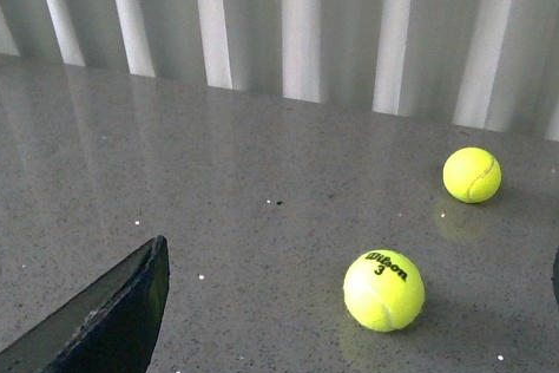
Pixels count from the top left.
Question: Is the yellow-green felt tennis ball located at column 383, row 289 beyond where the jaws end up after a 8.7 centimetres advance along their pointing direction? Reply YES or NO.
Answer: YES.

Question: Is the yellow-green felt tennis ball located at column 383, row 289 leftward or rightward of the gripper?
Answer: right

